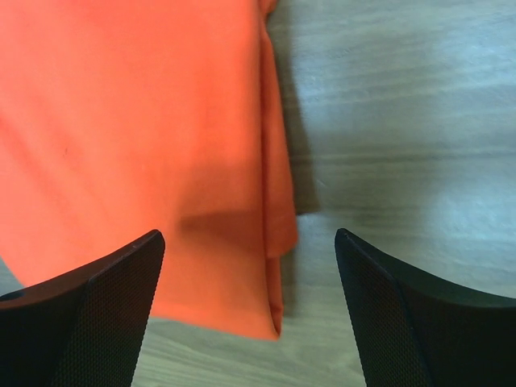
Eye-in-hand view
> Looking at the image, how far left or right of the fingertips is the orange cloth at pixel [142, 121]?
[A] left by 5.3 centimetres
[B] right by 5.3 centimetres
A
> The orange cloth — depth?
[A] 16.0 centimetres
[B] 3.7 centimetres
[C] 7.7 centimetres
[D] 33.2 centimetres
A
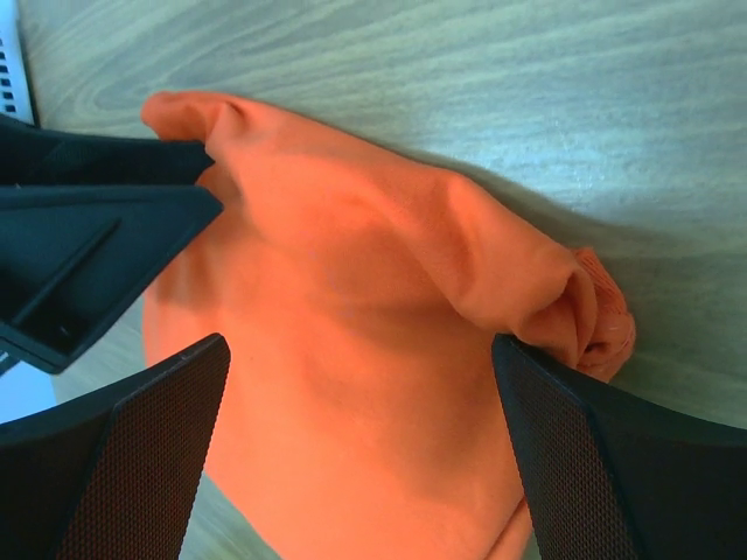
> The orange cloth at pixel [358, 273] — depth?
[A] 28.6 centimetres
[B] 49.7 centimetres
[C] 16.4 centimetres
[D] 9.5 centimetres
C
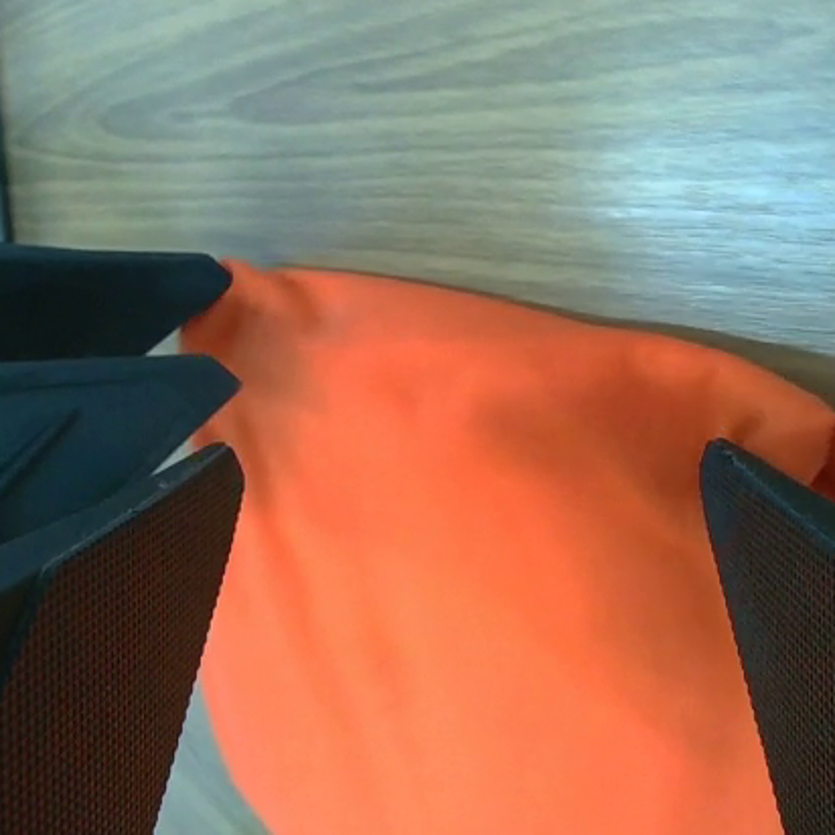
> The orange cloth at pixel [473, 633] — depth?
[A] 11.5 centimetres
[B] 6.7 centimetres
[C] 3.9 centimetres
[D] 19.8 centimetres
D
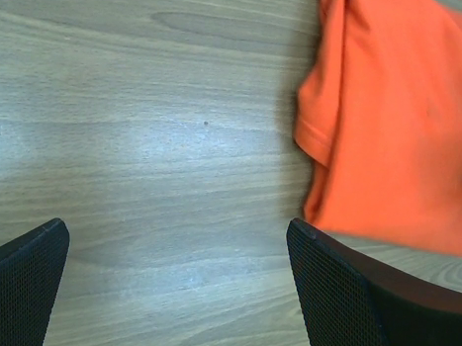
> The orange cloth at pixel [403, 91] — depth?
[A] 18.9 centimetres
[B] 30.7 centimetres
B
